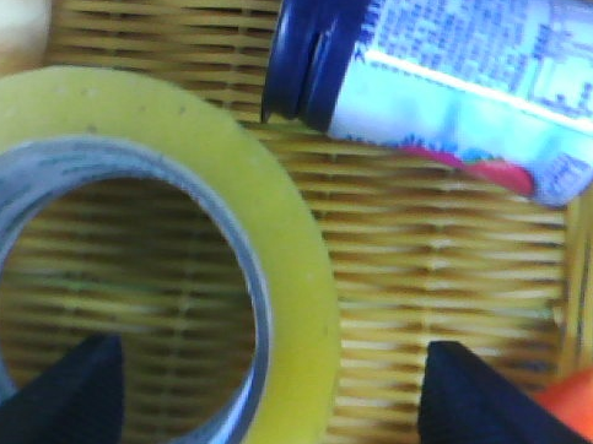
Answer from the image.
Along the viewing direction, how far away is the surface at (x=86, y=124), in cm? 13.2 cm
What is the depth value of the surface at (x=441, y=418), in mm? 111 mm
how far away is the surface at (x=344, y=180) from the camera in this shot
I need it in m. 0.178 m
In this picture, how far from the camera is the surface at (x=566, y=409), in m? 0.155 m
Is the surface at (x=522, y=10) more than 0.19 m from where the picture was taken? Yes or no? no
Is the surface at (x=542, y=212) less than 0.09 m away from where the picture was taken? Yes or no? no
